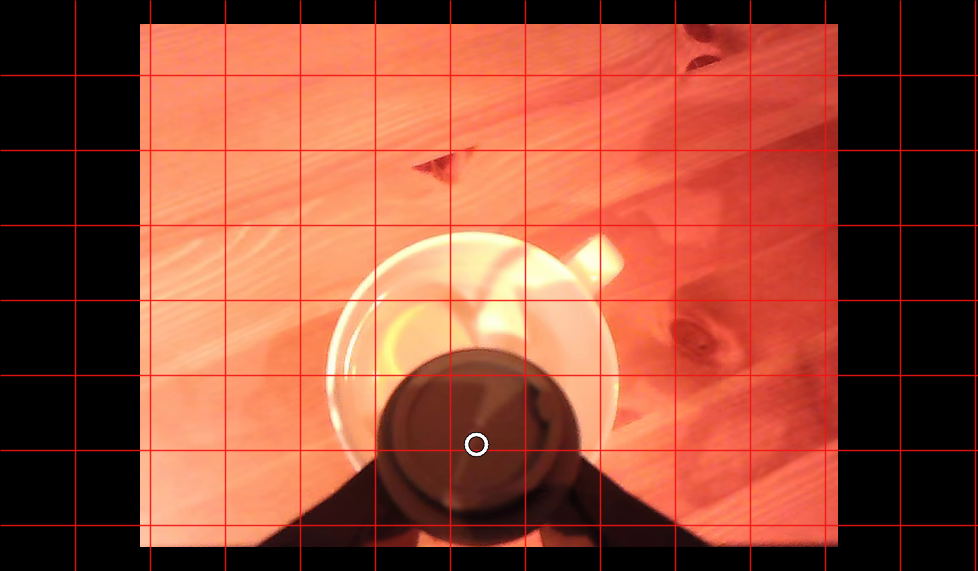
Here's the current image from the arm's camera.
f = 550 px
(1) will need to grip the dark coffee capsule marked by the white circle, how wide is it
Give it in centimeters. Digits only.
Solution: 3.4
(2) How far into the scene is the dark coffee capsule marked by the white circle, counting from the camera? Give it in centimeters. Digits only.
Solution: 9.4
